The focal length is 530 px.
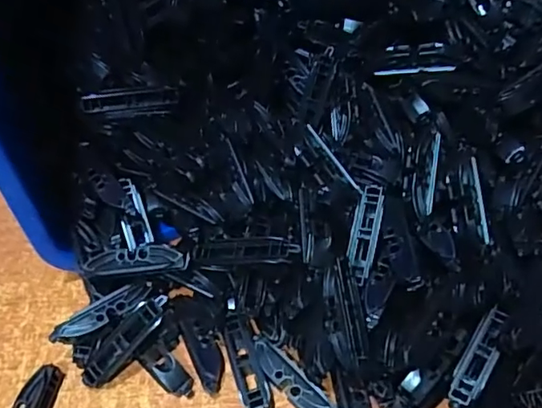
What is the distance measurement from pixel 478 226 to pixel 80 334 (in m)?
0.288

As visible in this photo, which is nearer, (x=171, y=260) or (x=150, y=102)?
(x=171, y=260)

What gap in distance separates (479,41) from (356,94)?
104 millimetres

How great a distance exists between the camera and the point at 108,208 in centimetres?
41.8

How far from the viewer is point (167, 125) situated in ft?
1.330

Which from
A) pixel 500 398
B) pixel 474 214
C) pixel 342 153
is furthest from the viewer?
pixel 342 153

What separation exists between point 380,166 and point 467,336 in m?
0.132

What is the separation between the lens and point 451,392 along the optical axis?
0.340 metres

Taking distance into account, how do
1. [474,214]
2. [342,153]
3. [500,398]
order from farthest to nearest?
[342,153], [474,214], [500,398]

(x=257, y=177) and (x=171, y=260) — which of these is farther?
(x=257, y=177)

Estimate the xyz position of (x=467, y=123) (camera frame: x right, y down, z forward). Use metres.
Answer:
(0.148, -0.061, 0.402)

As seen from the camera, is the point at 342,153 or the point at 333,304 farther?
the point at 342,153

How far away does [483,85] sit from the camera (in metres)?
0.405

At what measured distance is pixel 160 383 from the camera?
37.3cm

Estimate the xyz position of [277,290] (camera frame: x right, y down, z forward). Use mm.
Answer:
(5, 62, 383)

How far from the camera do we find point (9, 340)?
40.6 cm

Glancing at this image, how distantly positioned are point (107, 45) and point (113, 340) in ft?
0.745

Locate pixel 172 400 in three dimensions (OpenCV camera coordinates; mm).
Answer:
(-68, 135, 369)

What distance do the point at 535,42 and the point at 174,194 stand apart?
0.989 ft

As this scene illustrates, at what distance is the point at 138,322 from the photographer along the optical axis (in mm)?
371

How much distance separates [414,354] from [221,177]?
0.592 ft

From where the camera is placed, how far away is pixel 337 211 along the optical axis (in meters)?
0.392

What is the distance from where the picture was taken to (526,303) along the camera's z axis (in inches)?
13.72
